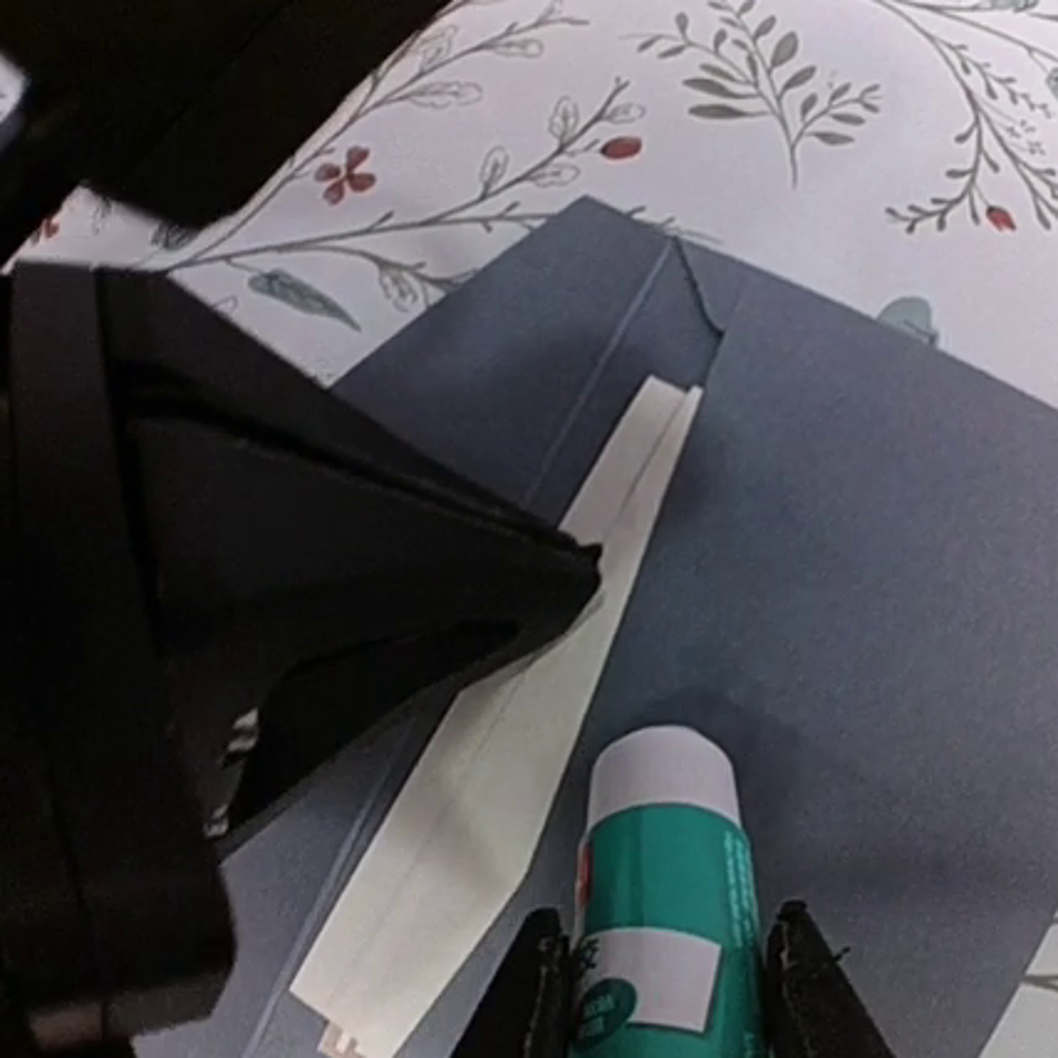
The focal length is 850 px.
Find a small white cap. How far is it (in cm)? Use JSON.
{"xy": [662, 764], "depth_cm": 11.0}
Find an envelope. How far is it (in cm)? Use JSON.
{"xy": [910, 578], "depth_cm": 13.3}
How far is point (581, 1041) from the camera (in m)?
0.067
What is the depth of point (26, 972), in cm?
3.2
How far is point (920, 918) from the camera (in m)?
0.120
